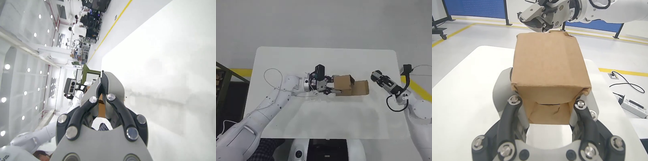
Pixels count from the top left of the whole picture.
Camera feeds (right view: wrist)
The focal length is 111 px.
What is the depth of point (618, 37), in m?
2.95
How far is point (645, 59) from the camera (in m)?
2.10
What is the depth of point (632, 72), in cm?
168.7
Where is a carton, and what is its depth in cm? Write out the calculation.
Location: (548, 62)
Opposite edges: (511, 77), (588, 77)
Span in the image = 588 - 511 = 77 px
True span ~ 6.9 cm
Depth = focal length * true span / span in the image = 111 * 6.9 / 77 = 9.9 cm
